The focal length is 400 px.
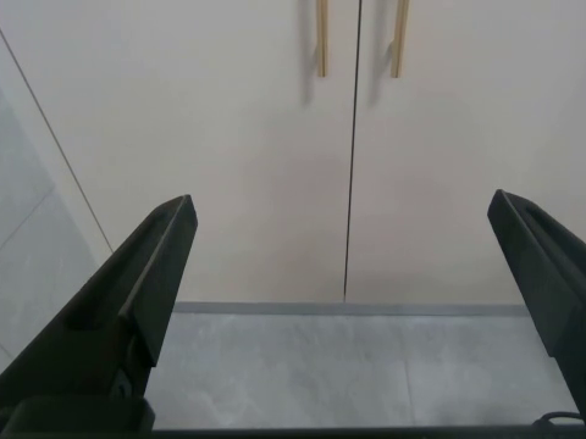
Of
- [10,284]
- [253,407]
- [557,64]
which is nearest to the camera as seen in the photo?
[557,64]

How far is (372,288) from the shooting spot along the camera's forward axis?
0.706 meters

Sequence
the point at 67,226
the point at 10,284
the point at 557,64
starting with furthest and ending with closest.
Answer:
the point at 67,226 > the point at 10,284 > the point at 557,64

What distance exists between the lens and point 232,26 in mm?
425

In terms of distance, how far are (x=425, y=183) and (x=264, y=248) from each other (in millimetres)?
276

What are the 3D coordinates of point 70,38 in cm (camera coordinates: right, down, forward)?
(-24.9, -20.3, 44.7)

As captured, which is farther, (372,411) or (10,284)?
(372,411)

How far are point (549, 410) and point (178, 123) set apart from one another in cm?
79.7

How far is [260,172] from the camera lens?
0.551 meters

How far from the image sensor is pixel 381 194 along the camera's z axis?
1.848 feet

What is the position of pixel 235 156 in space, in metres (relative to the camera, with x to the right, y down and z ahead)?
(-0.078, -0.085, 0.537)

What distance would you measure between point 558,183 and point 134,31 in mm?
576

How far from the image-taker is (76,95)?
493mm

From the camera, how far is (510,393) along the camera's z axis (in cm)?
70.6

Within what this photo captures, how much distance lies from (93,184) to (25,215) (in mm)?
94

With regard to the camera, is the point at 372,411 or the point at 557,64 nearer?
the point at 557,64

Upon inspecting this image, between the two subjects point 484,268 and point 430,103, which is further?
point 484,268

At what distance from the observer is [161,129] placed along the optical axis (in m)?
0.516

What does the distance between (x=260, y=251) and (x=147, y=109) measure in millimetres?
281

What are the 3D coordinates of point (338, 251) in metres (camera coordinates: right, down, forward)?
(0.076, 0.054, 0.649)

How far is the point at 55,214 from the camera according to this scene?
0.597 metres

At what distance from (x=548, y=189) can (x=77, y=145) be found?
2.162 ft

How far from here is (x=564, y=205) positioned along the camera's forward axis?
55.1cm
